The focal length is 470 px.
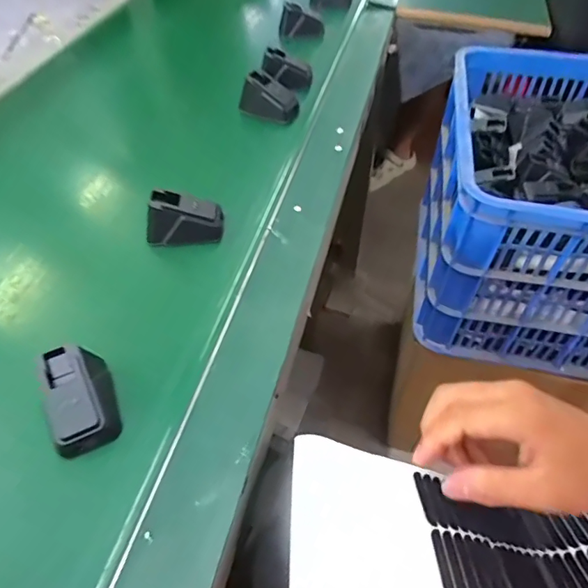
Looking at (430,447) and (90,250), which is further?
(90,250)

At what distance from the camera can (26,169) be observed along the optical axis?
111.2cm

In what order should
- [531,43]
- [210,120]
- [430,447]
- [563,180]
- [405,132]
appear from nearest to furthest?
[430,447], [563,180], [531,43], [210,120], [405,132]

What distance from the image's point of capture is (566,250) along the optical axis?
0.547 metres

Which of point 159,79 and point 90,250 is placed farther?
point 90,250

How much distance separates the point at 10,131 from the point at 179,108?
387 millimetres

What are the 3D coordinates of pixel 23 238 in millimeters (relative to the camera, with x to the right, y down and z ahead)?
(-674, -138, 1160)

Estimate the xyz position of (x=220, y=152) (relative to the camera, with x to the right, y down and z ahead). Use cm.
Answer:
(-20.1, -38.7, 127.3)

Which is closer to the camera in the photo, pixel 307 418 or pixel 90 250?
pixel 307 418

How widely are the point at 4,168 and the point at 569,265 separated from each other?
1.161 meters

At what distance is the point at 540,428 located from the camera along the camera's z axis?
282 millimetres

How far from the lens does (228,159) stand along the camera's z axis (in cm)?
128.9

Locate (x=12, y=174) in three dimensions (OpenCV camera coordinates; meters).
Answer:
(-0.664, -0.282, 1.100)

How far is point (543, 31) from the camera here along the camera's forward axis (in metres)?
0.735

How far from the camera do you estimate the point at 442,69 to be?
0.833 m

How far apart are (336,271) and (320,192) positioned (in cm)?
79.7

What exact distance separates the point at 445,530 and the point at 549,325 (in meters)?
0.433

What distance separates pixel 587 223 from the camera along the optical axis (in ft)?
1.609

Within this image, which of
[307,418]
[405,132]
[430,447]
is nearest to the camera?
[430,447]

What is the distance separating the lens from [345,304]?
1.276m

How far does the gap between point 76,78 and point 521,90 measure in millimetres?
929

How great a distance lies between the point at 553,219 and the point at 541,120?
0.246m

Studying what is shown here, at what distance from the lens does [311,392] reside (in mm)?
1074
